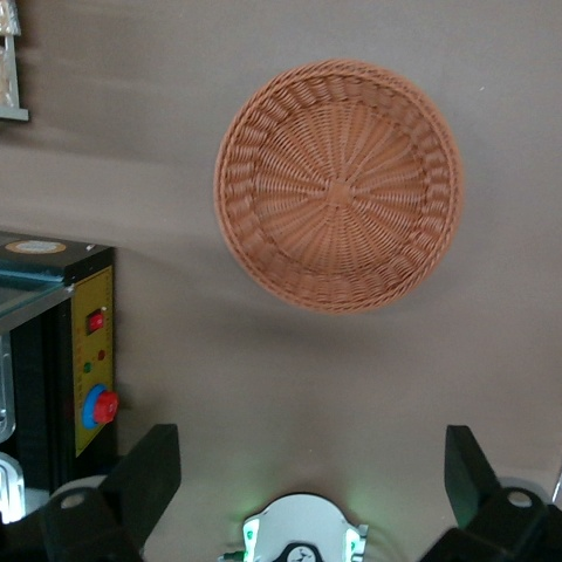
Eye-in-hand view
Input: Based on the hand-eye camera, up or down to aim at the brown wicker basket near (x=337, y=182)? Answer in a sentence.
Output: The answer is up.
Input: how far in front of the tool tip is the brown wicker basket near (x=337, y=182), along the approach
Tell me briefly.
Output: Approximately 43.3 cm.
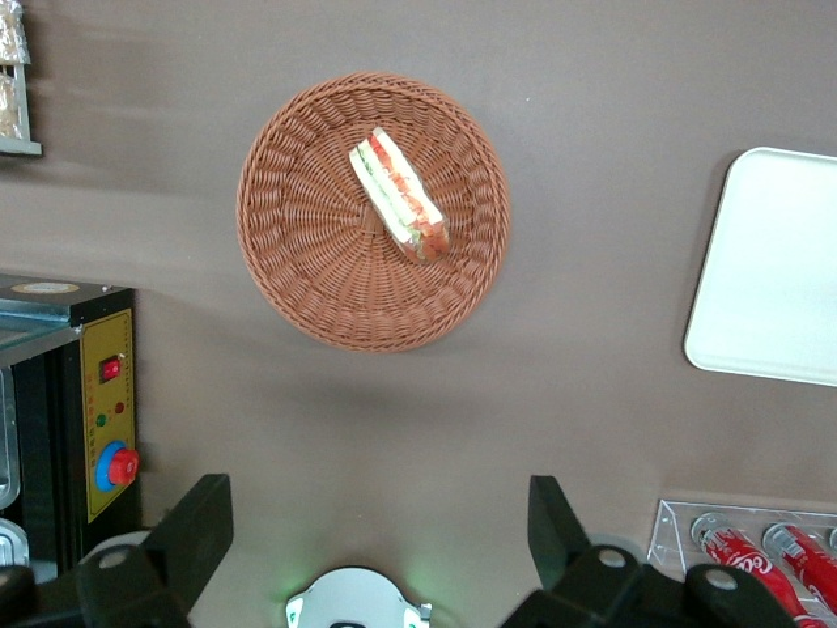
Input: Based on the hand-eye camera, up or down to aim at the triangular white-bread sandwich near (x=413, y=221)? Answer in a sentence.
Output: The answer is up.
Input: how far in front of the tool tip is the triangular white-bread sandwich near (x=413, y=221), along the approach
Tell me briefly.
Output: Approximately 32.6 cm.
